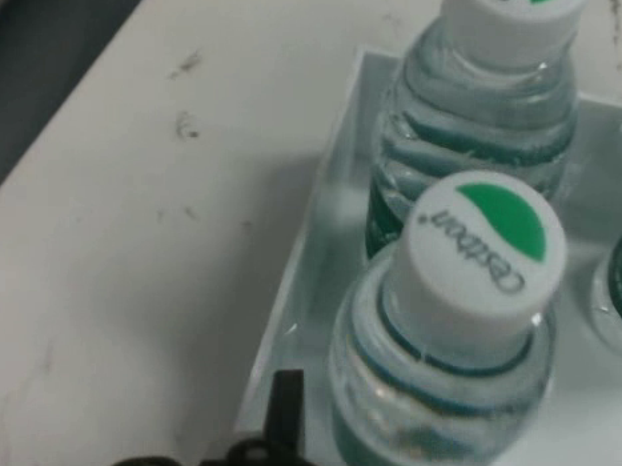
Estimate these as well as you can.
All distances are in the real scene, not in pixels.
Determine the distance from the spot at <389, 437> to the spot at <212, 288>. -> The actual distance between the spot at <389, 437> and the spot at <212, 288> is close to 16.0 cm.
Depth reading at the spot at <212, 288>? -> The spot at <212, 288> lies at roughly 35.0 cm from the camera.
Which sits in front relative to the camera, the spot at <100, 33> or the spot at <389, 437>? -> Checking the spot at <100, 33> against the spot at <389, 437>, the one with less depth is the spot at <389, 437>.
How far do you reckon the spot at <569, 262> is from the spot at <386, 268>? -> The Euclidean distance from the spot at <569, 262> to the spot at <386, 268> measures 19.5 cm.
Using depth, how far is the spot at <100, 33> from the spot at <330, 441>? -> The 3D distance between the spot at <100, 33> and the spot at <330, 441> comes to 53.7 cm.
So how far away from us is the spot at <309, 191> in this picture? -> In camera coordinates, the spot at <309, 191> has a depth of 36.9 cm.
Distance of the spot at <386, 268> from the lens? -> Measured from the camera, the spot at <386, 268> is 17.8 cm away.
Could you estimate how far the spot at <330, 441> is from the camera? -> The z-distance from the camera to the spot at <330, 441> is 31.4 cm.
